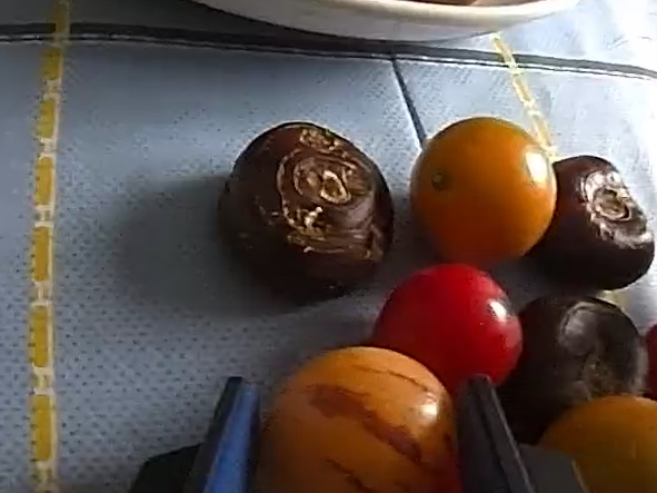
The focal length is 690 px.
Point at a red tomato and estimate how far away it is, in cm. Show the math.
Position in the image: (448, 318)
Edge pixels: (394, 288), (516, 361)
Apparent size = sqrt((516 - 394)**2 + (361 - 288)**2) = 142 px
Actual size ~ 3.1 cm
Distance = focal length * actual size / apparent size = 690 * 3.1 / 142 = 15.1 cm
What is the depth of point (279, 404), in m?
0.119
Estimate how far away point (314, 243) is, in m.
0.149
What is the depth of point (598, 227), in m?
0.183
